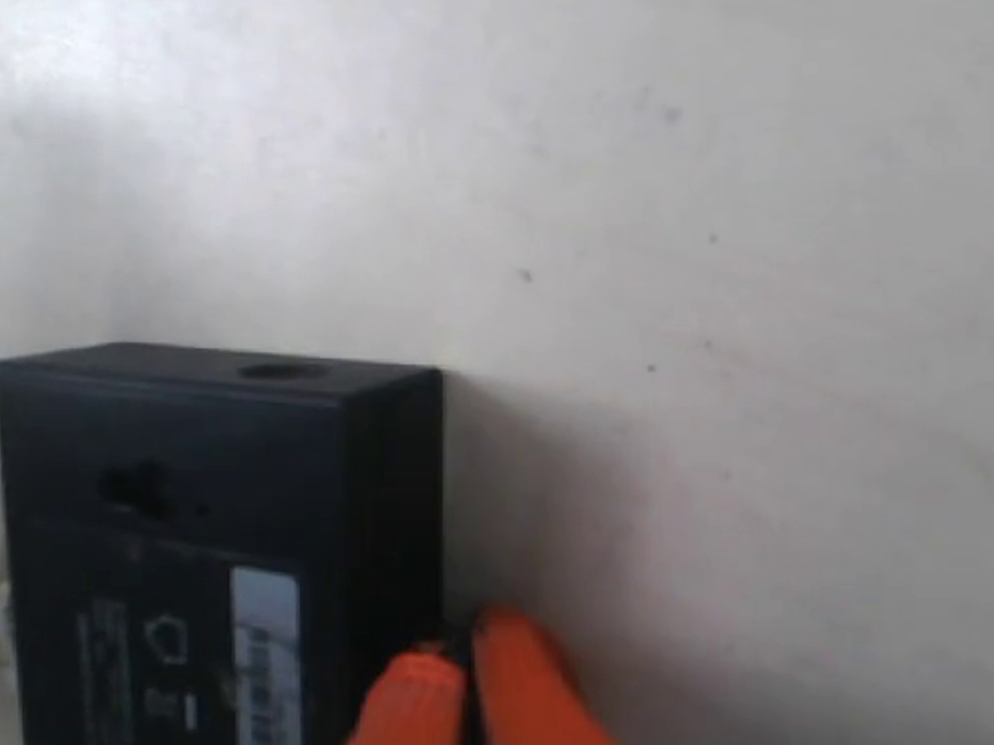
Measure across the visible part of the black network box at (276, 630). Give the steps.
Actual size: about 5.8 cm
Edge pixels: (16, 653), (439, 617)
Apparent size = sqrt((439 - 16)^2 + (653 - 617)^2) = 425 px
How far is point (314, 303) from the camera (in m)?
0.135
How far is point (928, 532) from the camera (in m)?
0.106
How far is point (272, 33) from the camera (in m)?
0.131
